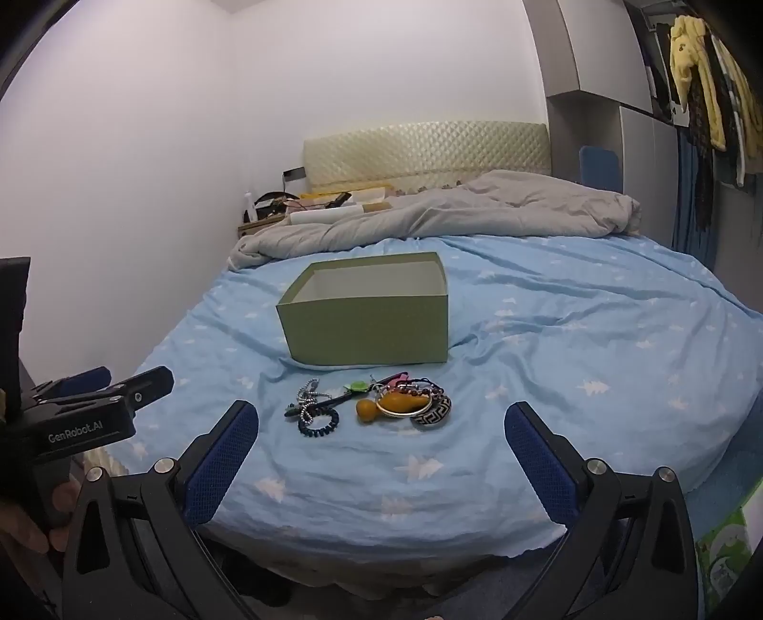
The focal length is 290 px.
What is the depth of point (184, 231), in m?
1.20
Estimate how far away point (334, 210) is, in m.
1.12
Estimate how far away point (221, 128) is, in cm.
139.9
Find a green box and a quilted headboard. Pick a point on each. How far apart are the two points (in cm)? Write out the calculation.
Green box: at (377, 311), depth ≈ 38.7 cm
Quilted headboard: at (411, 156), depth ≈ 173.9 cm
Offset across the image ≈ 109.5 cm
Depth offset = 173.9 − 38.7 = 135.2 cm
Total distance = √(offset across the image² + depth offset²) = √(109.5² + 135.2²) = 174.0 cm
